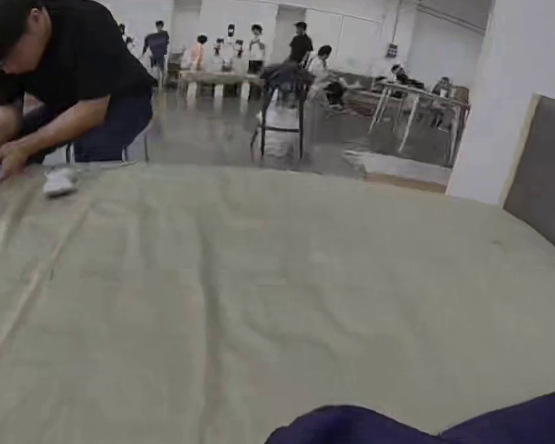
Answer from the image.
If I'm looking through this camera, how far away is pixel 492,163? I need it in cm. Leave out the unit.
128.0

What is the distance between the camera and pixel 510,81? I need it in cm. Leave out the unit.
118.6

Is pixel 315,372 at a shallower depth than pixel 22,123? Return a boolean.
true

At what distance from the camera does pixel 8,411 appear? I need it in cm. Leave out the unit.
25.1

Tell me the distance between pixel 8,411 and pixel 216,360. I need it in cm. Leave out the unit.
20.8

